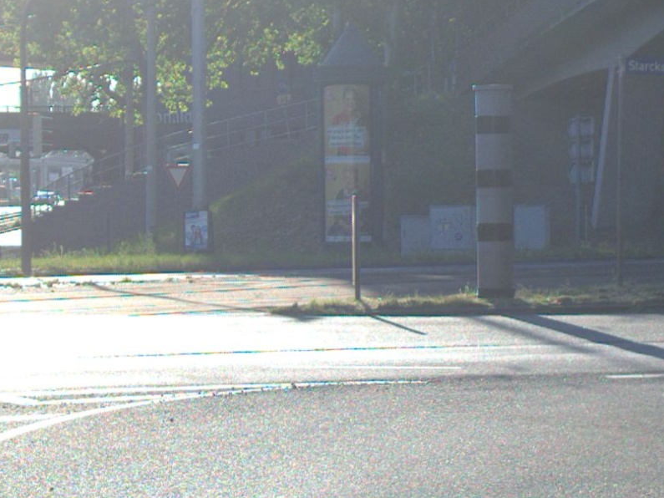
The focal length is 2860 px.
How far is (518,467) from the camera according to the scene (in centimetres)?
1558

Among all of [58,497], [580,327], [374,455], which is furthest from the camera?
[580,327]

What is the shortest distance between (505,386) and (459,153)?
54.2 metres

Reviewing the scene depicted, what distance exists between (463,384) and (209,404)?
7.99 feet

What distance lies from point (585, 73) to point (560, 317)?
46474 mm

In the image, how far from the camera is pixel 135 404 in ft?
64.1

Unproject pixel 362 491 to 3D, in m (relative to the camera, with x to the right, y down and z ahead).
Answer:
(0.15, 1.20, 14.26)

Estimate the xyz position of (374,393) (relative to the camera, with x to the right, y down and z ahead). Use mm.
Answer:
(305, 1023, 20503)

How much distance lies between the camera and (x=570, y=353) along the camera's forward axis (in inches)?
995

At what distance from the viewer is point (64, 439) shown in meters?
16.8

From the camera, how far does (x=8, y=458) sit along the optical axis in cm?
1580

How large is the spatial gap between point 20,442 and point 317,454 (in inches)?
73.3

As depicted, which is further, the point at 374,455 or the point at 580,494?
the point at 374,455

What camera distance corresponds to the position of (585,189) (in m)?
75.7

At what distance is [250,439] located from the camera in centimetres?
1703

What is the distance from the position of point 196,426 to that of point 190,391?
8.84 feet

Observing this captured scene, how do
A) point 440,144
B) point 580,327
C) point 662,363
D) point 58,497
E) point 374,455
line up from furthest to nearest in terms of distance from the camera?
1. point 440,144
2. point 580,327
3. point 662,363
4. point 374,455
5. point 58,497

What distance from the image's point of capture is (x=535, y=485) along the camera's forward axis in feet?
48.0

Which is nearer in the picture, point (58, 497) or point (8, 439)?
point (58, 497)

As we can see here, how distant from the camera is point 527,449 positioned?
655 inches

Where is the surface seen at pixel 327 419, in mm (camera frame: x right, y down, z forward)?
(-26, 1091, 18464)

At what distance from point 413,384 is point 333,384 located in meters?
0.67

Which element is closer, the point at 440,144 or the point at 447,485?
the point at 447,485
